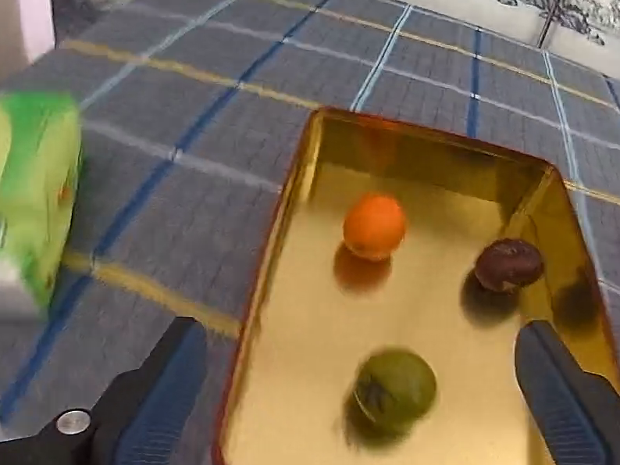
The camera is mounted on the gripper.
> If your eyes travel down the frame, which of the green fruit at <393, 392> or the dark brown fruit at <507, 266> is the final one they meet?
Options: the green fruit | the dark brown fruit
the green fruit
> Consider two statements: the dark brown fruit at <507, 266> is to the right of the green fruit at <393, 392>, and the dark brown fruit at <507, 266> is to the left of the green fruit at <393, 392>. Which statement fails, the second claim or the first claim?
Options: the first claim | the second claim
the second claim
> Tap the dark brown fruit at <507, 266> on its side farthest from the green fruit at <393, 392>. Does it scoot right or left as the camera sees it?
Options: left | right
left
> Would a line sliding down from the top of the photo reach the green fruit at <393, 392> before the dark brown fruit at <507, 266>?
Options: yes | no
no
